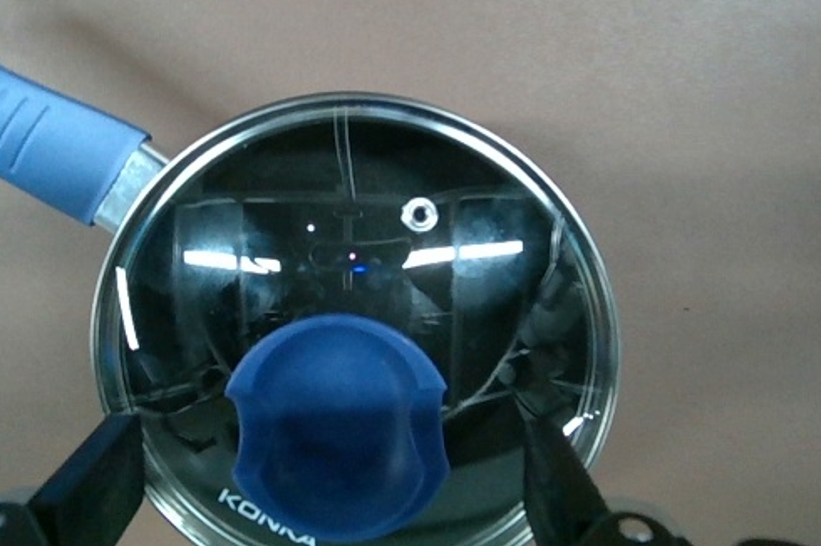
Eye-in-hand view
**Question:** Based on the photo, is the blue knob at (342, 459) narrow enough to grip with fingers that open to 120 mm? Yes or no?
**Answer:** Yes.

**Question:** Considering only the image's vertical axis, to reach the blue knob at (342, 459), which way does the lid at (379, 213) need to move?
**Answer:** Down.

